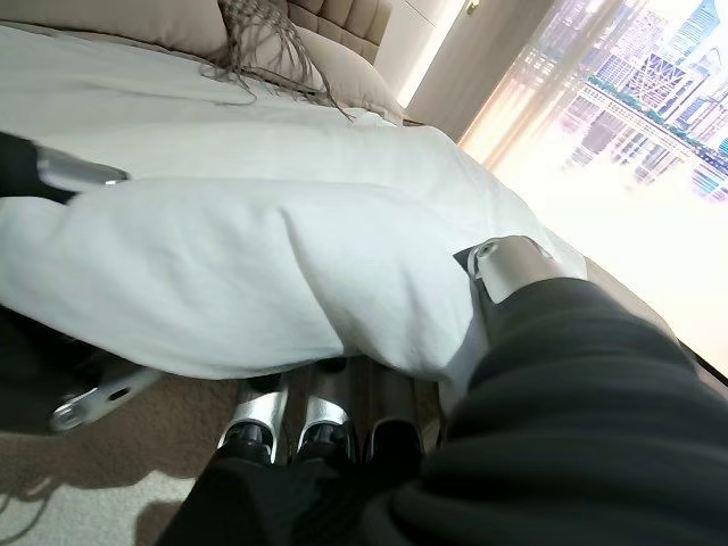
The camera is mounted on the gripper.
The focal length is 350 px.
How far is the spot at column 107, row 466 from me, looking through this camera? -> approximately 0.244 m
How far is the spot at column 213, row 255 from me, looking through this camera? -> approximately 0.085 m
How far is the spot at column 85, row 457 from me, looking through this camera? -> approximately 0.244 m
